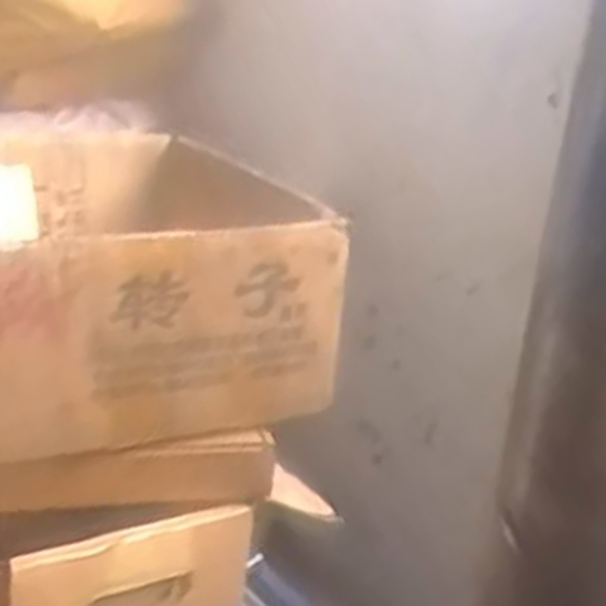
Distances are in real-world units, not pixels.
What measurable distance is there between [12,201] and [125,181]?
0.300 ft

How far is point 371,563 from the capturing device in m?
1.278

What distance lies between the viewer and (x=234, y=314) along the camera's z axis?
687 millimetres

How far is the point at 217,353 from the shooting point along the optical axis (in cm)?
69.1

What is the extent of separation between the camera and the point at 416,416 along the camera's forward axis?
4.147 feet

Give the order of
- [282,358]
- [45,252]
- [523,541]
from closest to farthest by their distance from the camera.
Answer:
[523,541], [45,252], [282,358]

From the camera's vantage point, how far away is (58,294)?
1.998ft

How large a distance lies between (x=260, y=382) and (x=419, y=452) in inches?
22.57

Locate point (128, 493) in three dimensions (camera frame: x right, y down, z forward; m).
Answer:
(-0.108, 0.119, 0.691)

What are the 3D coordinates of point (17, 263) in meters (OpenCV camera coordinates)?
(-0.149, -0.020, 0.590)

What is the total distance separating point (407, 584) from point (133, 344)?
28.92 inches

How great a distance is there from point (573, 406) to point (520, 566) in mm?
69

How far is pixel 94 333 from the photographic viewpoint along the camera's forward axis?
632mm

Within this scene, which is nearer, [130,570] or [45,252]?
[45,252]

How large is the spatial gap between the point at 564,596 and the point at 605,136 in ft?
0.544

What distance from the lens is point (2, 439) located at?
651mm

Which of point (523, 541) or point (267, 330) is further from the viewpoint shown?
point (267, 330)

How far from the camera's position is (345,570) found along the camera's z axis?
4.199 ft

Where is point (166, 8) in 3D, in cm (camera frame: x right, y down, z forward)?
(-17.7, -38.4, 147.8)

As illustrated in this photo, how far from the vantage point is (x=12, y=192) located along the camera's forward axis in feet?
2.755

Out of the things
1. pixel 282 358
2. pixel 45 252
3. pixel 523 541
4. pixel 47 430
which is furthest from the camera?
pixel 282 358

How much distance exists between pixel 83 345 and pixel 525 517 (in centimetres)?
32.1

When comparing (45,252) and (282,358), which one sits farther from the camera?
(282,358)
